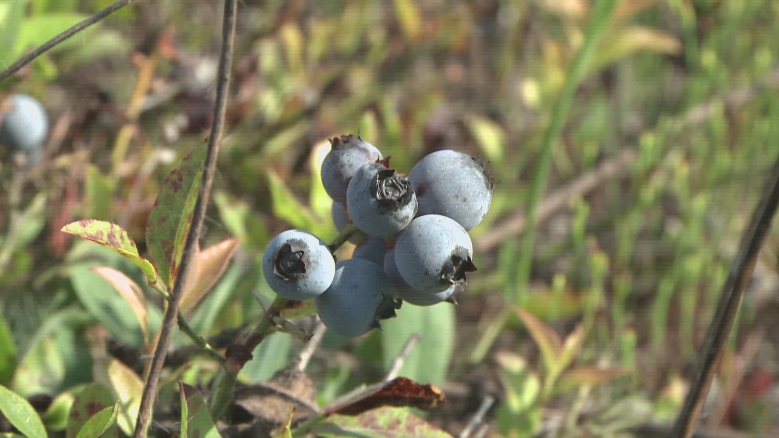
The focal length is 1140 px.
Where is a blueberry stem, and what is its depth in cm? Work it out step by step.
Location: (252, 344)
Edges: (208, 409), (350, 224)
Size in pixels = √((350 − 208)² + (409 − 224)²) = 233 px
True size ≈ 2.8 cm
Distance from the camera = focal length × true size / size in pixels = 1140 × 2.8 / 233 = 13.7 cm
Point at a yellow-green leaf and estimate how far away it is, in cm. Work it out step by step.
Location: (111, 241)
Edges: (76, 220), (156, 272)
Size in pixels = √((156 − 76)² + (272 − 220)²) = 95 px
True size ≈ 1.1 cm
Distance from the camera = focal length × true size / size in pixels = 1140 × 1.1 / 95 = 13.2 cm
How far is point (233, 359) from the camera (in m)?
0.14
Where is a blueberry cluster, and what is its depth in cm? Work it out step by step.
Location: (386, 236)
Edges: (287, 298), (487, 169)
Size in pixels = √((487 − 287)² + (298 − 169)²) = 238 px
True size ≈ 2.7 cm
Distance from the camera = focal length × true size / size in pixels = 1140 × 2.7 / 238 = 12.9 cm
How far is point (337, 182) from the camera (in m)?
0.14
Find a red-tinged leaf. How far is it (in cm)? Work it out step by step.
Location: (174, 215)
Edges: (160, 276), (195, 148)
Size in pixels = √((195 − 160)² + (276 − 148)²) = 133 px
True size ≈ 1.6 cm
Distance from the camera = focal length × true size / size in pixels = 1140 × 1.6 / 133 = 13.7 cm
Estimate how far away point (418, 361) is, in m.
0.20
